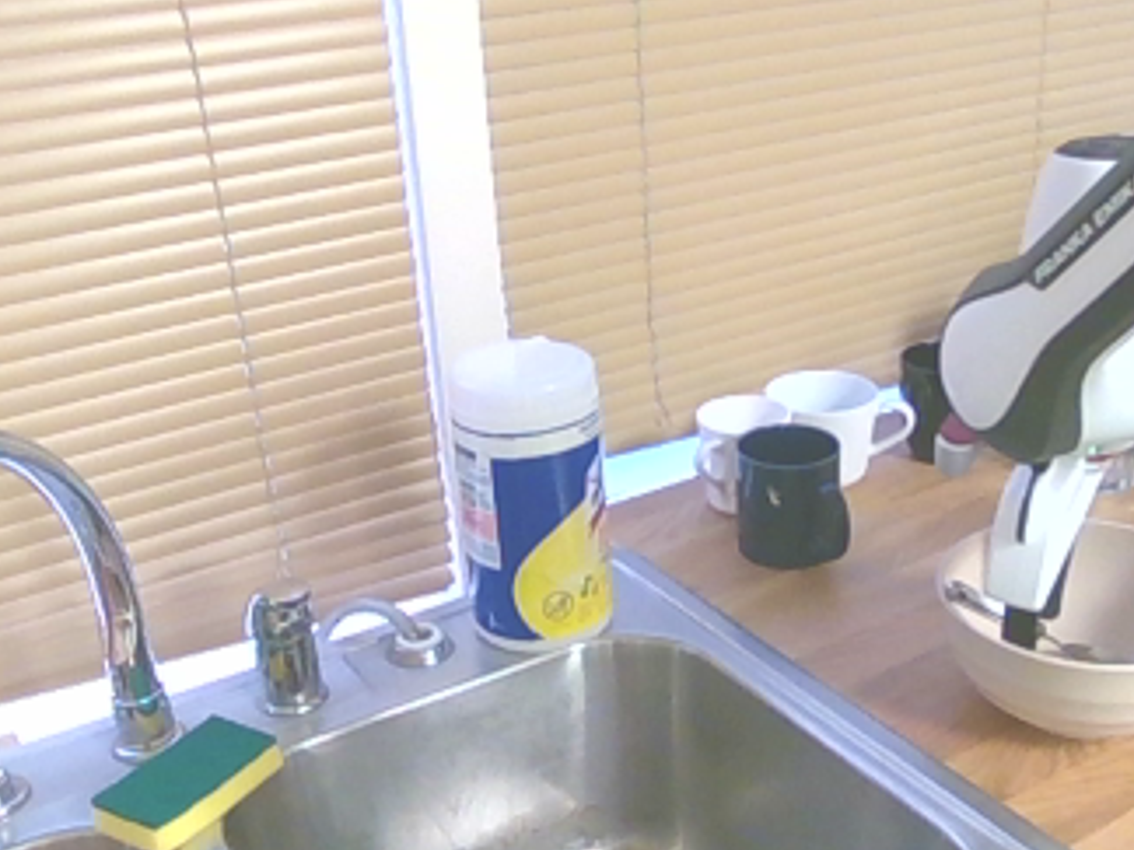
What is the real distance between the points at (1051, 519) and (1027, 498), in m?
0.023
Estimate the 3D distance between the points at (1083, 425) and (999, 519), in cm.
12.9
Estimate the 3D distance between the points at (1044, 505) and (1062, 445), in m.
0.105
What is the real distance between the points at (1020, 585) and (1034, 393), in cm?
18.0
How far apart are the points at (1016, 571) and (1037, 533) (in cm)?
2.8
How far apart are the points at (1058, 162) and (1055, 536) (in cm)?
20.7
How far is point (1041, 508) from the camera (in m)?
0.777
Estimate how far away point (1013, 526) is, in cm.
78.5
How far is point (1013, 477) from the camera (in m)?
0.793
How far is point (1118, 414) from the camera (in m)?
0.672
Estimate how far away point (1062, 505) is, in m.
0.778
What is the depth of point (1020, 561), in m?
0.789
